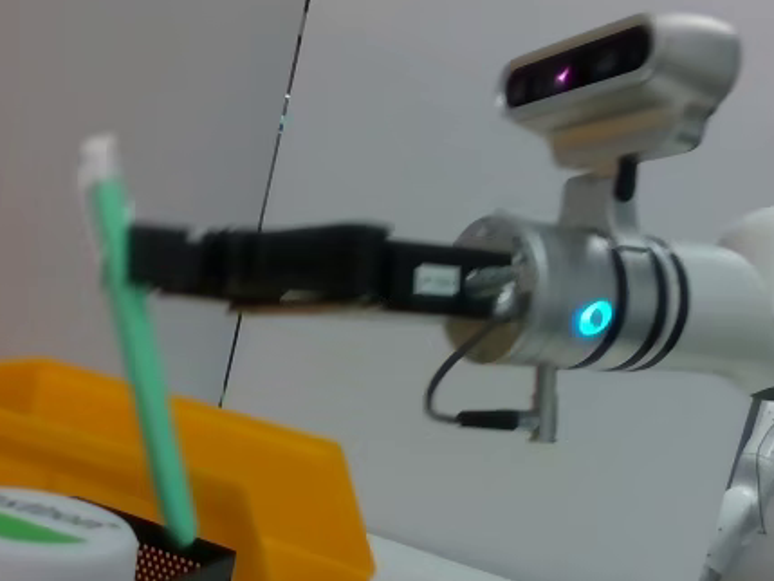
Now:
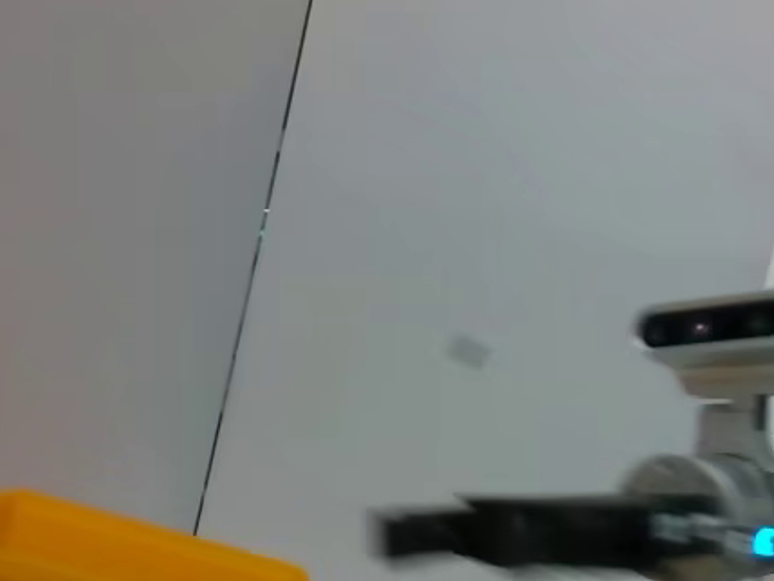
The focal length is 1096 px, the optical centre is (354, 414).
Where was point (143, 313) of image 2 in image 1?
[167, 176]
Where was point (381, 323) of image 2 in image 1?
[416, 193]
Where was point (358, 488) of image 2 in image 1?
[389, 367]
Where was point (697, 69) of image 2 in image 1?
out of view
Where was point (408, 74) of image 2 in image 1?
out of view
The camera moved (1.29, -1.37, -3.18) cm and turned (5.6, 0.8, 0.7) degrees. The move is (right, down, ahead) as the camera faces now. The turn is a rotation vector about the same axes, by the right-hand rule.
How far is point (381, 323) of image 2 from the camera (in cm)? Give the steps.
In image 1: (416, 193)
Lens distortion: small
With the camera's turn undone = (416, 193) rotated by (-5.6, -0.8, -0.7) degrees = (398, 302)
Shift in y = 302 - 323 = -21 px
Pixels from centre = 302 - 414 = -112 px
Depth = (focal length * move down - pixels from centre * move ahead) / shift = (1096 * (-1.37) - (-112) * (-3.18)) / (-21) = (-1501.52 - 356.16) / (-21) = -1857.68 / (-21) = 88.5 cm
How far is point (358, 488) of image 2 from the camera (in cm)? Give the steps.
In image 1: (389, 367)
Lens distortion: small
With the camera's turn undone = (389, 367) rotated by (-5.6, -0.8, -0.7) degrees = (374, 474)
Shift in x = 374 - 358 = 16 px
Pixels from centre = 374 - 354 = 20 px
Depth = (focal length * move right - pixels from centre * move ahead) / shift = (1096 * 1.29 - 20 * (-3.18)) / 16 = (1413.84 - (-63.6)) / 16 = 1477.44 / 16 = 92.3 cm
